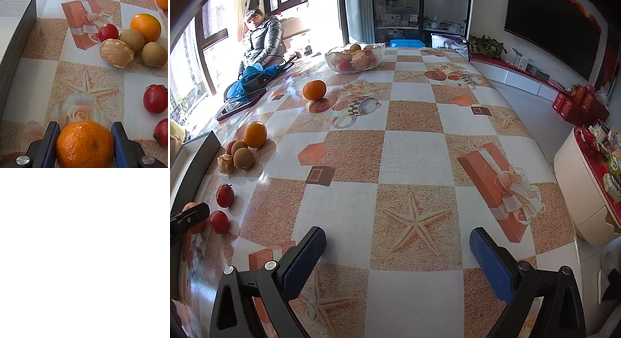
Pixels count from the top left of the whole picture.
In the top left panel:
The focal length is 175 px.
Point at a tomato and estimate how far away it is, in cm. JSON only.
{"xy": [108, 32], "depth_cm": 16.8}
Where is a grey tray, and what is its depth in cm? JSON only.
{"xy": [9, 66], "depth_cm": 13.5}
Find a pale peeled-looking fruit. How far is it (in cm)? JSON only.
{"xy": [116, 54], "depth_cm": 15.0}
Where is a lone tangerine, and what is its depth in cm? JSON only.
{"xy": [166, 0], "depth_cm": 22.4}
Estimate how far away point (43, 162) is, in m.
0.077
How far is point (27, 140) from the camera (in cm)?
12.1
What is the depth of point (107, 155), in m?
0.096
